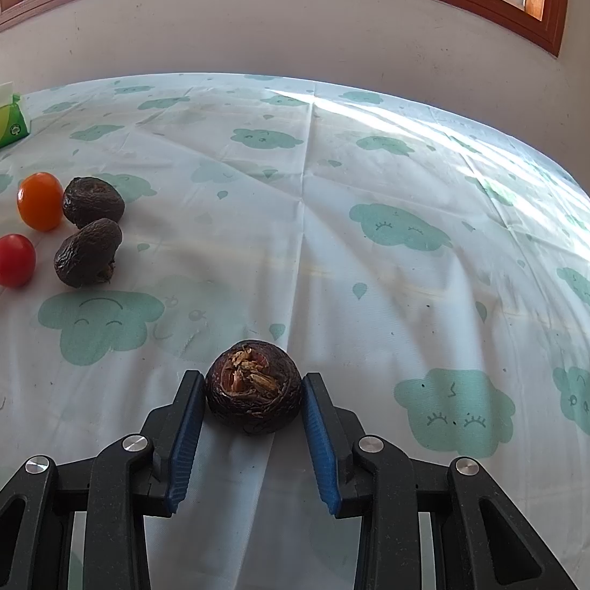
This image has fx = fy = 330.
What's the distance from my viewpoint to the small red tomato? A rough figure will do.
Approximately 146 millimetres.
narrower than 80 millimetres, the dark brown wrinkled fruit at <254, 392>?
Yes.
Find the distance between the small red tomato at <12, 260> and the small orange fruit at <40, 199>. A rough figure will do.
Approximately 49 millimetres.
